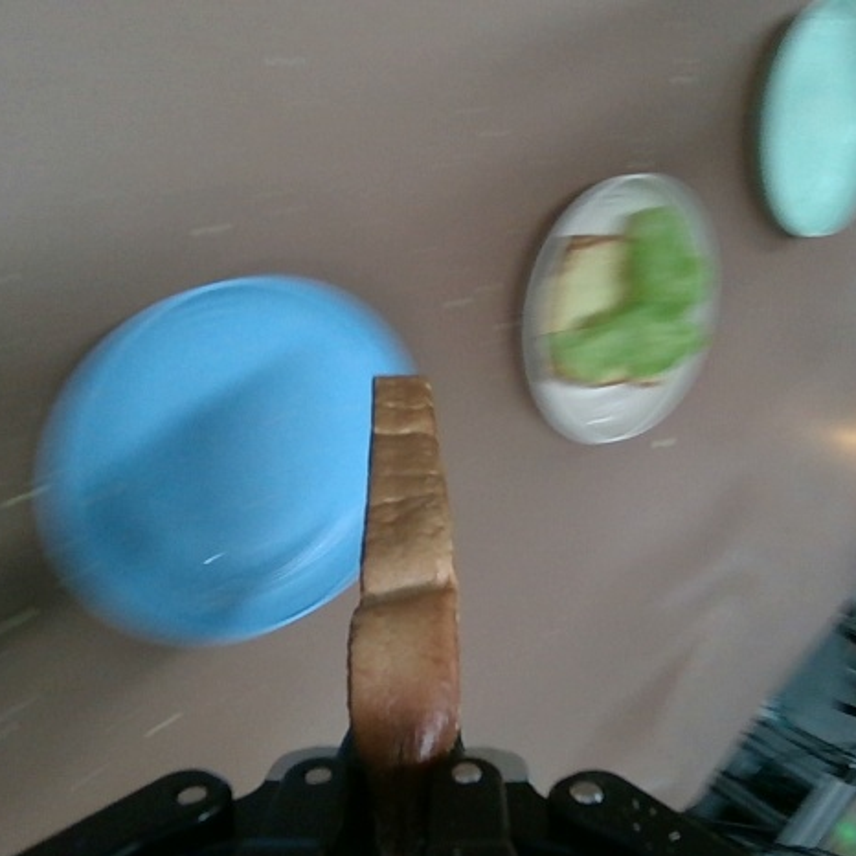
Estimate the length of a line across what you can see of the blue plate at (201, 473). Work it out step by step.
True size ≈ 19.9 cm
Edge pixels: (164, 640), (260, 278)
Apparent size = √((260 - 164)² + (640 - 278)²) = 375 px
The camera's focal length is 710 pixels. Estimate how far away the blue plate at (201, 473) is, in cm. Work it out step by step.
Depth = focal length × true size / apparent size = 710 × 19.9 / 375 = 37.7 cm
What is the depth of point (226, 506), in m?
0.396
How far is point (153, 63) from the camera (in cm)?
32.4
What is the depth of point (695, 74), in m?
0.554
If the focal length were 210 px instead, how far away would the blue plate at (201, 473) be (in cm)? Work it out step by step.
Depth = focal length × true size / apparent size = 210 × 19.9 / 375 = 11.1 cm
